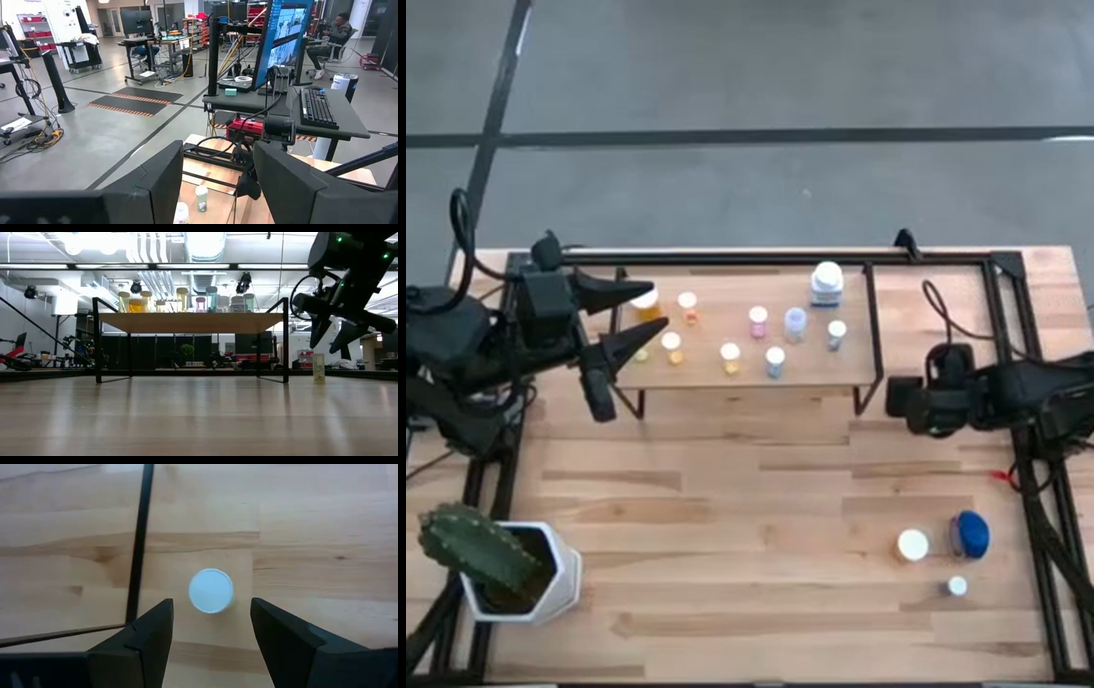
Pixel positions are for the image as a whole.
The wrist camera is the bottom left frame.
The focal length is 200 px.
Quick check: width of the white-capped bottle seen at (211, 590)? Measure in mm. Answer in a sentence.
The white-capped bottle seen at (211, 590) is roughly 26 millimeters across.

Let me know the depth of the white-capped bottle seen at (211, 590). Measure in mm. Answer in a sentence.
The white-capped bottle seen at (211, 590) has a depth from the camera of 118 millimeters.

